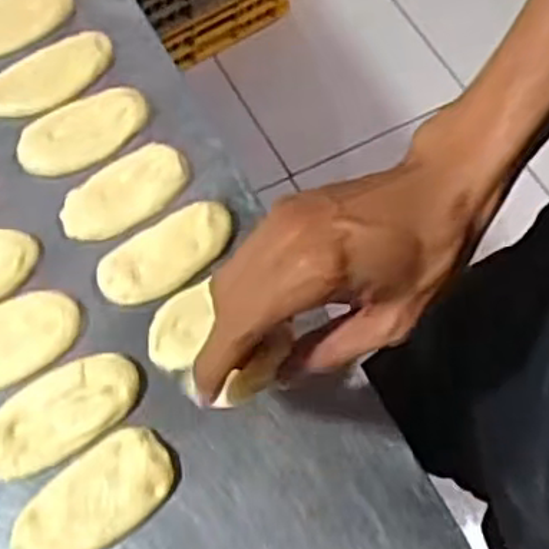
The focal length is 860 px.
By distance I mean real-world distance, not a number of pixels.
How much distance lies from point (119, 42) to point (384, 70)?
1083mm

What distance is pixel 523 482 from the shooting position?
0.505 m

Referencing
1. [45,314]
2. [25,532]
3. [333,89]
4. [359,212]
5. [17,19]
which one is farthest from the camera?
[333,89]

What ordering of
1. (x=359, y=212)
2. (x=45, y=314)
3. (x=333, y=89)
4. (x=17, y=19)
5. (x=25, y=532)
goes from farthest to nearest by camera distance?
(x=333, y=89), (x=17, y=19), (x=45, y=314), (x=25, y=532), (x=359, y=212)

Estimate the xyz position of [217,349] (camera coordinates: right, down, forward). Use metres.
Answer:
(-0.025, 0.033, 0.385)

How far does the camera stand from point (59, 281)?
622mm

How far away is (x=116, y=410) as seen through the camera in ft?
1.834

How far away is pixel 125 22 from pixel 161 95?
0.084 metres

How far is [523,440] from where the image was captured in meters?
0.504

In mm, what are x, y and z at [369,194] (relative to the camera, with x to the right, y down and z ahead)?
(44, -38, 406)

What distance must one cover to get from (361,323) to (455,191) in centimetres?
7.6

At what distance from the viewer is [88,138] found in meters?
0.646

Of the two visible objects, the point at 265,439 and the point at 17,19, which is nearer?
the point at 265,439

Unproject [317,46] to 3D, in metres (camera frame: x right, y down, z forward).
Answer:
(0.087, -0.459, 1.712)

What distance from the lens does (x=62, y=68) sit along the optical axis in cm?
67.3

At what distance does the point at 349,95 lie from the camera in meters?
1.659

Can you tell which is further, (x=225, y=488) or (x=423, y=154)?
(x=225, y=488)

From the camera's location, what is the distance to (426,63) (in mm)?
1723

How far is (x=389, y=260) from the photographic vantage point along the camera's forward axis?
39.2cm

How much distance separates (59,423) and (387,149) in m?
1.170

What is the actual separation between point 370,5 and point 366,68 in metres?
0.175

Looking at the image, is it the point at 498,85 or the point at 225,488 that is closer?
the point at 498,85

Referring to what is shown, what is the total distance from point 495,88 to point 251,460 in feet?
0.927
